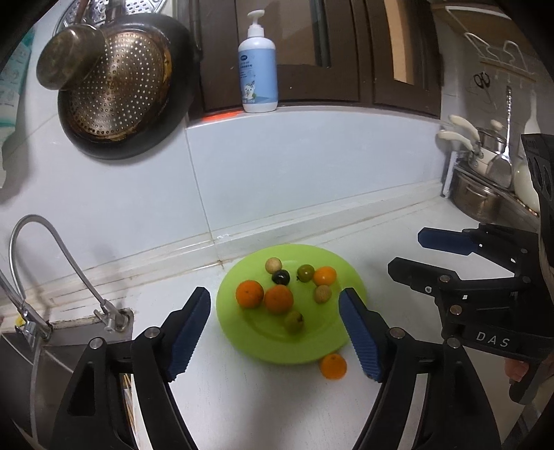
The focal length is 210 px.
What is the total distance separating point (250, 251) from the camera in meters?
0.396

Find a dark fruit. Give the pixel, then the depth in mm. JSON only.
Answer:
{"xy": [280, 277], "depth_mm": 314}

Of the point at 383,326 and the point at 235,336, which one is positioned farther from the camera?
the point at 235,336

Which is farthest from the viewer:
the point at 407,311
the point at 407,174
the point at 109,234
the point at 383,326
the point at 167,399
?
the point at 407,174

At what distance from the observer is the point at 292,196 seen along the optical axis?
0.381m

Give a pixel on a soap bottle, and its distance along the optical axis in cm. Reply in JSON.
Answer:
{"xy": [258, 66], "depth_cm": 23.9}

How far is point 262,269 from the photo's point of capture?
1.143 ft

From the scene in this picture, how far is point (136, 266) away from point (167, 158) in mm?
205

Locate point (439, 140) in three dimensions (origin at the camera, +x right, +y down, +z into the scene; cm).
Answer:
(48.3, -27.7, 43.4)

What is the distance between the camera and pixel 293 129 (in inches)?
12.22

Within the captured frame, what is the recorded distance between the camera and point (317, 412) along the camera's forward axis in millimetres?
170

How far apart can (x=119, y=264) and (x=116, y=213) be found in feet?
0.349

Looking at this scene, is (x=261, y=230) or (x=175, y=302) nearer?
(x=175, y=302)

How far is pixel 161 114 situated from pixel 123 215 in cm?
17.8

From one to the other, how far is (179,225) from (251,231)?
130mm

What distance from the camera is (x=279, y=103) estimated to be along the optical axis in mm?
337

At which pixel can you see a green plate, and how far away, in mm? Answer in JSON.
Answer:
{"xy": [267, 343], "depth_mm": 240}

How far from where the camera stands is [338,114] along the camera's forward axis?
317mm

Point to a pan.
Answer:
(114,87)

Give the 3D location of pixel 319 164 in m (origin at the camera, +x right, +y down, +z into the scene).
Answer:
(0.080, -0.127, 0.362)

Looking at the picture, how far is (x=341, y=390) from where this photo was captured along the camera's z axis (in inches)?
7.42
